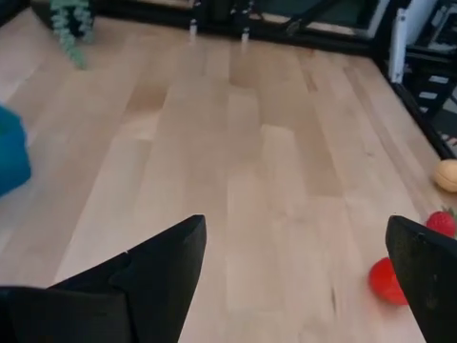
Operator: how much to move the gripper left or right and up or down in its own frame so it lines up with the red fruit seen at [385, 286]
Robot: The gripper should go 9.9cm right and 13.2cm down.
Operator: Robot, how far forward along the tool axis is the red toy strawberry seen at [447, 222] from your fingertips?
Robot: Around 20.2cm forward.
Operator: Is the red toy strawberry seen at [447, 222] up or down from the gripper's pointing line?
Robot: It's down.
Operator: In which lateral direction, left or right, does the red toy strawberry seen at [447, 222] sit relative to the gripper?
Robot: Going by the photo, right.
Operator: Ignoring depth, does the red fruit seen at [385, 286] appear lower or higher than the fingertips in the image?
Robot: The red fruit seen at [385, 286] is lower in the image.
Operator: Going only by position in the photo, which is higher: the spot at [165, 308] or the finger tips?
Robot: The finger tips are higher in the photo.
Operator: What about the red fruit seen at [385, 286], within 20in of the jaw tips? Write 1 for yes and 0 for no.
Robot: 1
